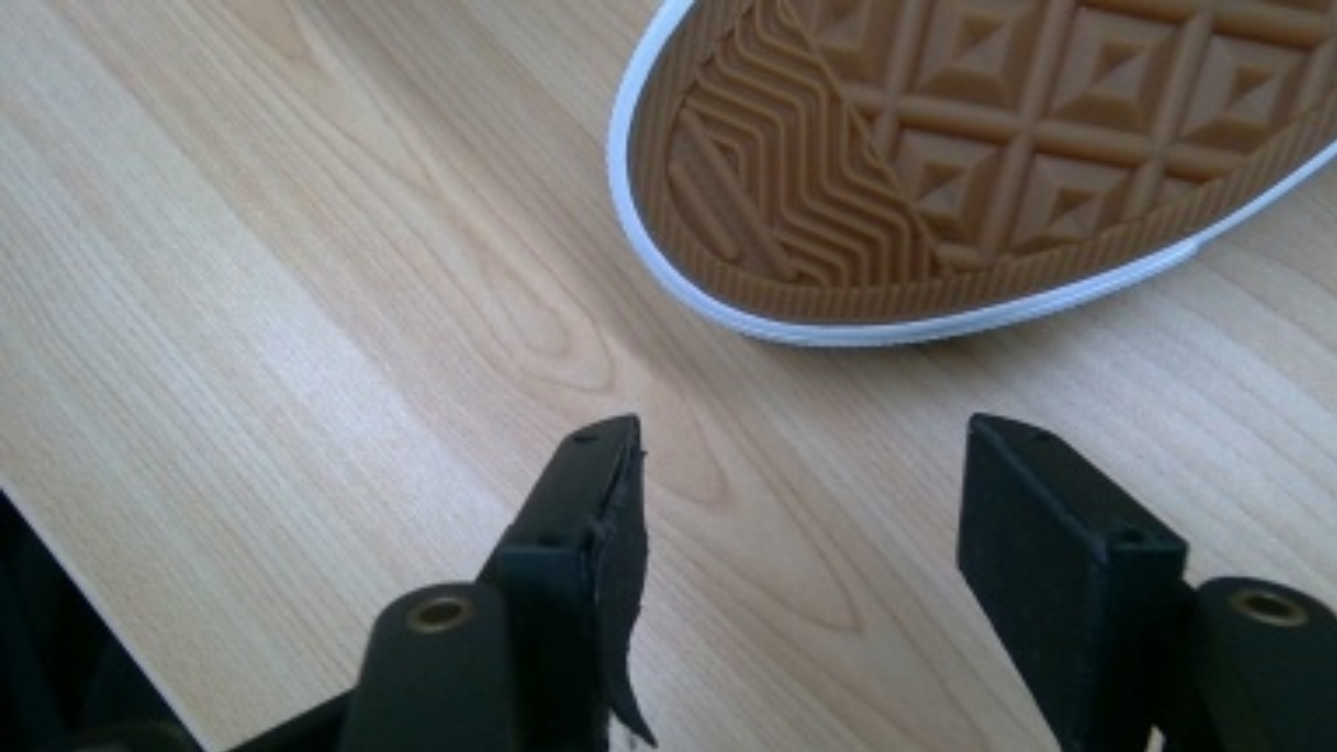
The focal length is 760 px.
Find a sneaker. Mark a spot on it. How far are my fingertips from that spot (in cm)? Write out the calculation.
Where the fingertips would meet: at (801, 463), depth ≈ 11.2 cm
Sneaker: at (908, 169), depth ≈ 13.6 cm
Forward = object depth - fingertip depth = 13.6 - 11.2 = 2.4 cm
Right of the fingertips ≈ 2.1 cm
Down from the fingertips ≈ -5.1 cm
Distance = √(forward² + right² + down²) = √(2.4² + 2.1² + (-5.1)²) = 6.0 cm
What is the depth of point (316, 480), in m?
0.173
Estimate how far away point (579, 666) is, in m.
0.073
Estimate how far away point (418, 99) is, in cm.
19.0
